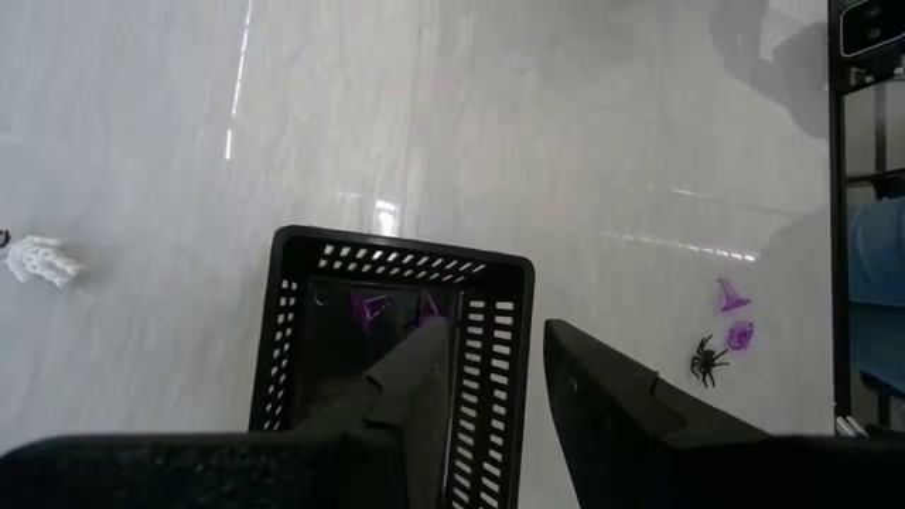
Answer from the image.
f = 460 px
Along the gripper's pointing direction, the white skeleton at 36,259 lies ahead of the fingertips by 7 centimeters.
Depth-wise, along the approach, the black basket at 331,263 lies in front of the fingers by 10 centimeters.
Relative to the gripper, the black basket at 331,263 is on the left.
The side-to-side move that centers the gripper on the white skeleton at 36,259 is 18 centimeters to the left.
